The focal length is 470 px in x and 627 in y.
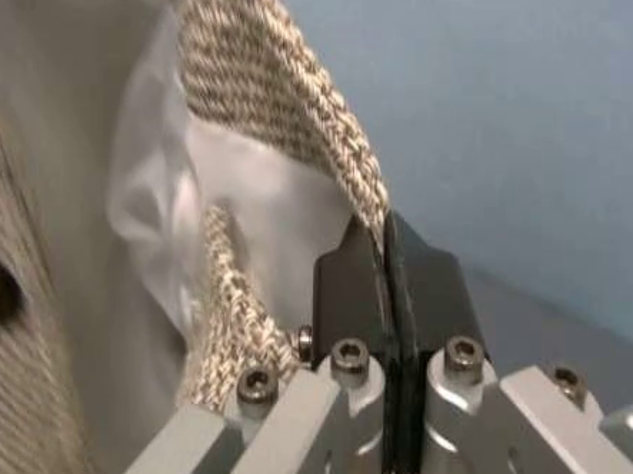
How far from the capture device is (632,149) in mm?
461

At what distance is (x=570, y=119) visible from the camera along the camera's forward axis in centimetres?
46.9

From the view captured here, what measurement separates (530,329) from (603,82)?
0.221m

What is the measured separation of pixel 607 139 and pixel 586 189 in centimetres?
4.6

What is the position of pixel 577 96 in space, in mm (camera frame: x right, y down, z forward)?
(265, -107, 459)

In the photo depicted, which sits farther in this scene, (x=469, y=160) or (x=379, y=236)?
(x=469, y=160)

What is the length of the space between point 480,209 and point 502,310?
0.320ft

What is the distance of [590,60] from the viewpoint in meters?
0.442

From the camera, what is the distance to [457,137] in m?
0.518

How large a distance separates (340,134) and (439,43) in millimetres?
389

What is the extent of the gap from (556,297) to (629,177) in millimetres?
137

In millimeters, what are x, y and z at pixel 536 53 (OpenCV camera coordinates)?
(220, -137, 456)

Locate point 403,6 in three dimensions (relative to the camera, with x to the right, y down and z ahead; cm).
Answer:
(9.0, -17.8, 47.8)

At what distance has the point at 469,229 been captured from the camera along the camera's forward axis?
56.0cm

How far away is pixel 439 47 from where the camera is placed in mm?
484

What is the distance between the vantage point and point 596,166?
47.9cm

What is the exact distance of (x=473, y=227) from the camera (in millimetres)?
556

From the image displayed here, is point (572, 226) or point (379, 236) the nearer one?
point (379, 236)

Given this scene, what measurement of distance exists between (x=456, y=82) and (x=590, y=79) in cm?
12.9

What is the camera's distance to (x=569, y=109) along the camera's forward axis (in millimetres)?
467
